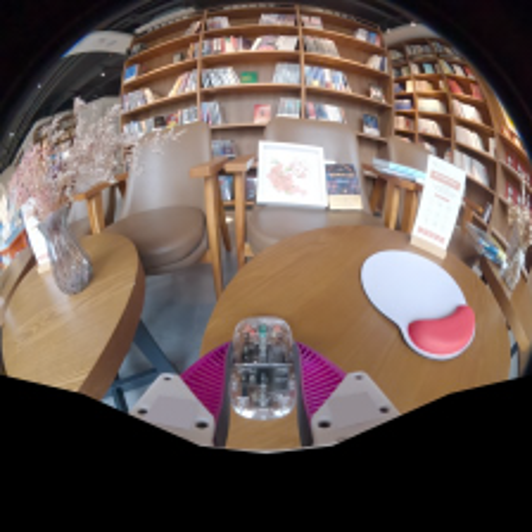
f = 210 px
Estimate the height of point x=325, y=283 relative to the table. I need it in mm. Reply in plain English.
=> Its height is 0 mm.
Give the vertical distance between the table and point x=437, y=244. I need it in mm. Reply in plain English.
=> It's 26 mm up.
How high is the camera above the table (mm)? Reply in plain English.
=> It's 200 mm up.
